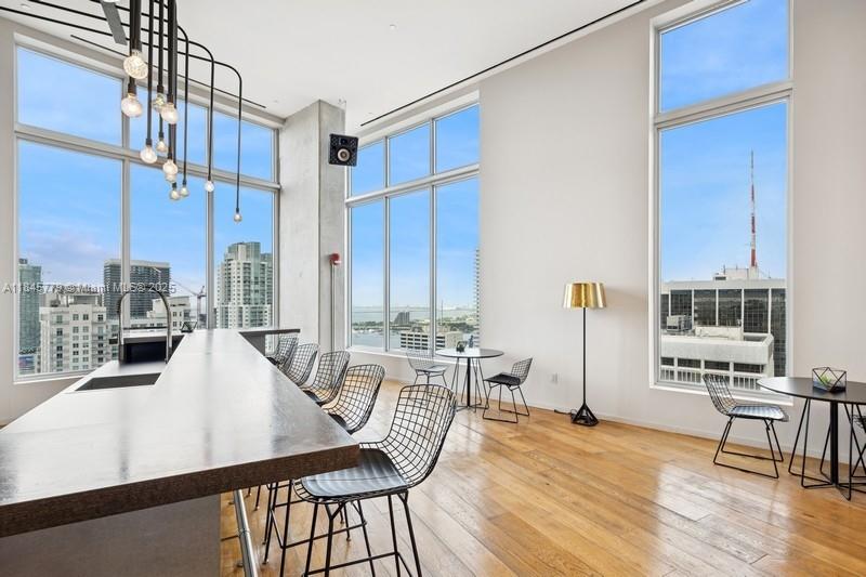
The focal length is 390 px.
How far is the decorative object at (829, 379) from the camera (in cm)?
314.0
